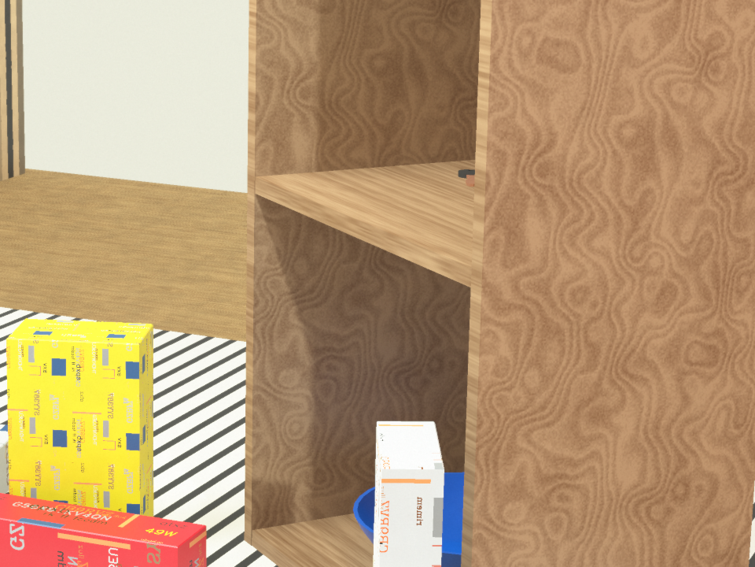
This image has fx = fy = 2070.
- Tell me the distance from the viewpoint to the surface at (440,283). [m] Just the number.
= 1.58
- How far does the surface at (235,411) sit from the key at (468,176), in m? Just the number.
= 0.47
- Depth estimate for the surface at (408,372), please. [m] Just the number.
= 1.59
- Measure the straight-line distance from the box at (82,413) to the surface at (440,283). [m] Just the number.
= 0.29
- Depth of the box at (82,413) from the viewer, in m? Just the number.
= 1.52
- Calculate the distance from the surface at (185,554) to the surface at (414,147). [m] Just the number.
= 0.35
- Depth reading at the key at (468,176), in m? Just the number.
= 1.50
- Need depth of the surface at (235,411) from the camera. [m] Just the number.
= 1.88
